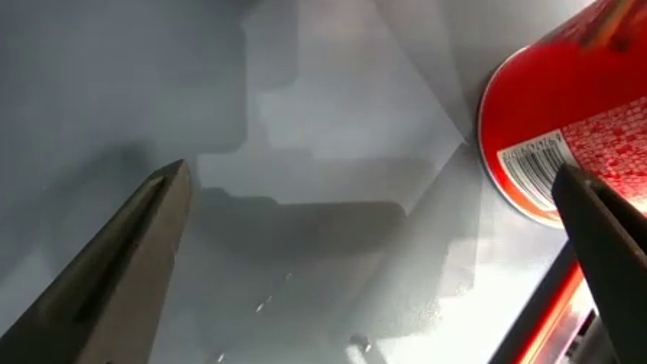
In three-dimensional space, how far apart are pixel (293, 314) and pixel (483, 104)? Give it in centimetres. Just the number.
9.7
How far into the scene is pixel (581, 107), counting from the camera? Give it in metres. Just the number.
0.120
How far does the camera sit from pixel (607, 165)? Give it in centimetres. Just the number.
11.9
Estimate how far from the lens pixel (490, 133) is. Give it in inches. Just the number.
6.3
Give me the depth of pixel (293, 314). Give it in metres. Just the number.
0.149
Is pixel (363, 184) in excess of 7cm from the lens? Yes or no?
yes
